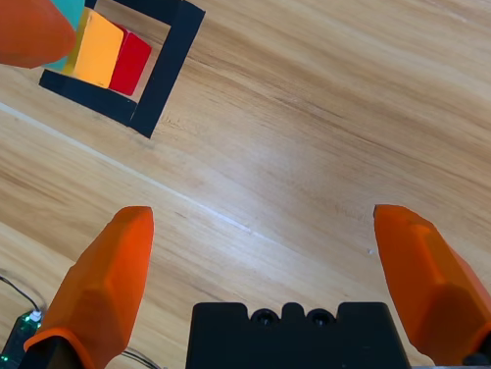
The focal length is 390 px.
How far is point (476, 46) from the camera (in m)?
0.257
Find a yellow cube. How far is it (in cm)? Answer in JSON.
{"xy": [100, 47], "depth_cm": 22.9}
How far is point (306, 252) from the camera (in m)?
0.289
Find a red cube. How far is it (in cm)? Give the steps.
Location: (133, 63)
Edge pixels: (127, 94), (133, 34)
Size in the image = √((133 - 127)² + (94 - 34)²) = 60 px
True size ≈ 4.5 cm
Depth = focal length × true size / size in the image = 390 × 4.5 / 60 = 29.2 cm
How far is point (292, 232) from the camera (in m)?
0.289
